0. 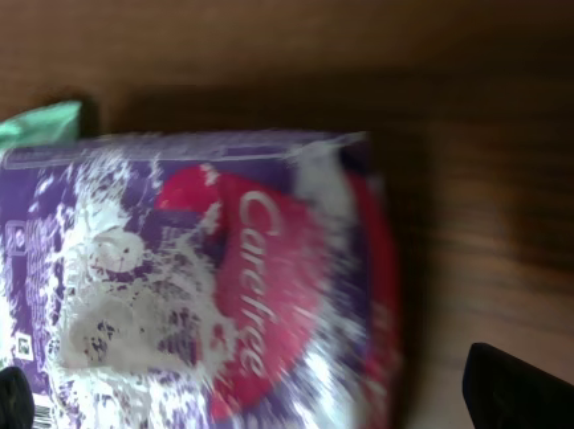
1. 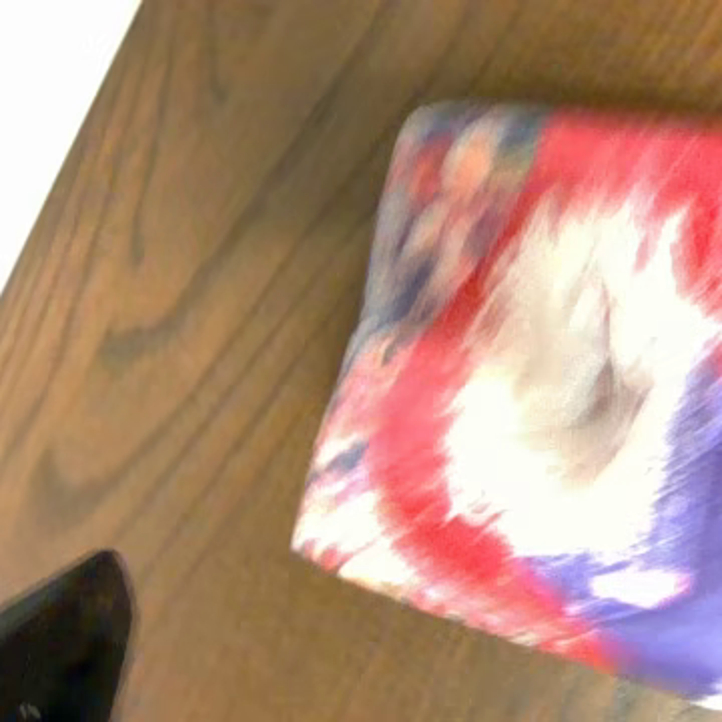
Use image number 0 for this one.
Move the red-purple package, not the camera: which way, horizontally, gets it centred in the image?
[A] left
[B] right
B
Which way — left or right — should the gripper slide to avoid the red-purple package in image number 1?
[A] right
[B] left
B
